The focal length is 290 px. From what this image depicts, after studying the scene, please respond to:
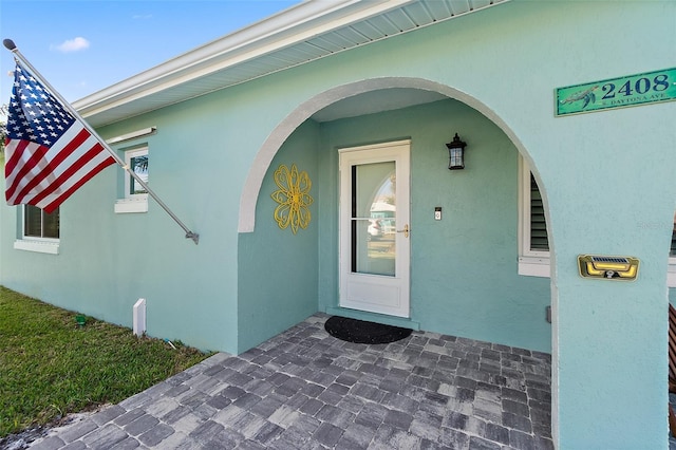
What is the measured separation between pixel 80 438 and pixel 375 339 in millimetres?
2580

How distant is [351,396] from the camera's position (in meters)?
2.31

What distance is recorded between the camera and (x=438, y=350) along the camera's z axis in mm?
3102

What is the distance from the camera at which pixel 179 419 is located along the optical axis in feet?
6.81

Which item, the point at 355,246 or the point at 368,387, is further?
the point at 355,246

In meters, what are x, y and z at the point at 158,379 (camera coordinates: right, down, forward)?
(-1.64, 1.41, 2.66)

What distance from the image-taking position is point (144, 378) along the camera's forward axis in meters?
2.68

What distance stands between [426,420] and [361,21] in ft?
9.16

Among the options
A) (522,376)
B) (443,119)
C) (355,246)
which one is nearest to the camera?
(522,376)

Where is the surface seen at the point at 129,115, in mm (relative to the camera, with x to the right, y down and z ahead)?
(-2750, -1441, 3844)

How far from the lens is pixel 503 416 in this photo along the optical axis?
2064mm

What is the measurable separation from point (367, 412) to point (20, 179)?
3.85 meters

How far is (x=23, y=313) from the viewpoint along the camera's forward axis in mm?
4676

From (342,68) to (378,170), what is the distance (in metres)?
1.85

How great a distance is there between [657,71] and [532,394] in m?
2.29

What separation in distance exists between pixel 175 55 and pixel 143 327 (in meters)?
3.24

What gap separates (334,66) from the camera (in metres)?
2.39

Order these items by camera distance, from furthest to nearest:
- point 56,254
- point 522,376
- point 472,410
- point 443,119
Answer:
point 56,254, point 443,119, point 522,376, point 472,410

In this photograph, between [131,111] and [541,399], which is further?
[131,111]

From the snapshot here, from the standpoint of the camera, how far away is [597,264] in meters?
1.63

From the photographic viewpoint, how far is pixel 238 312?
2.99 m

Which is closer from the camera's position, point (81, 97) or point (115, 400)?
point (115, 400)

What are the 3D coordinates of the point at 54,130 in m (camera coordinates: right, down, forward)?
(-2.54, -0.85, 2.62)
